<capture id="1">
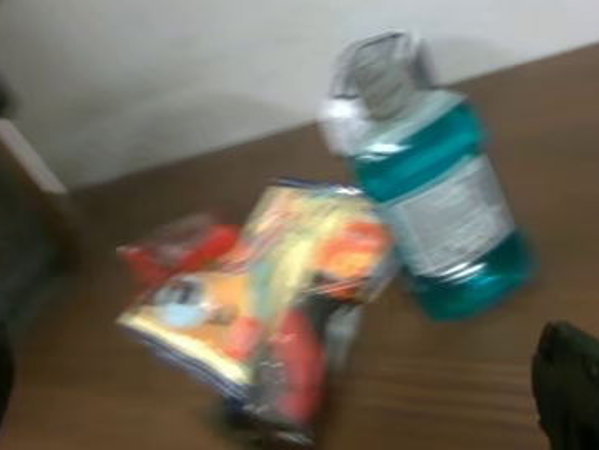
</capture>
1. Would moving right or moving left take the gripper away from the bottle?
left
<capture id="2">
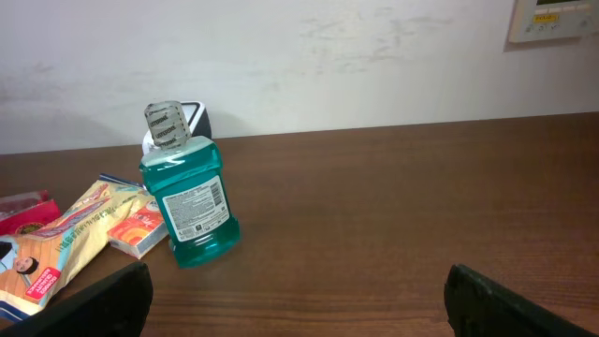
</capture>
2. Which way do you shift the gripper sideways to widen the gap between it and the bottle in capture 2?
right
